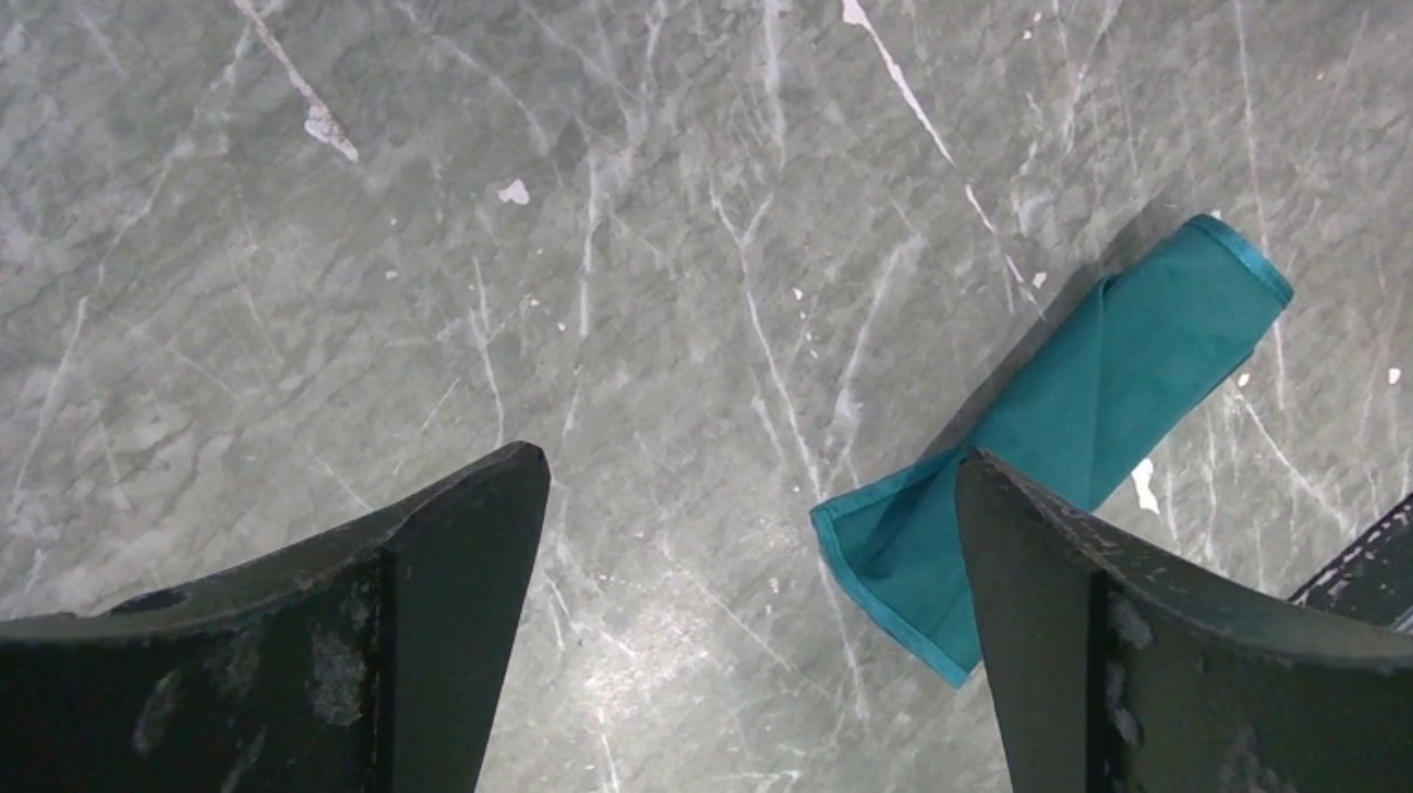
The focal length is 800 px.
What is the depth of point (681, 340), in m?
0.374
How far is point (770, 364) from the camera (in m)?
0.385
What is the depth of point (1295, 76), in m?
0.432
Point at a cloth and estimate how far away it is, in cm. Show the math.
Pixel: (1170, 323)
Edge pixels: (870, 616), (1217, 220)
Size in pixels = sqrt((1217 - 870)**2 + (616 - 220)**2) = 527 px
True size ~ 25.7 cm
Distance = focal length * true size / size in pixels = 800 * 25.7 / 527 = 39.0 cm
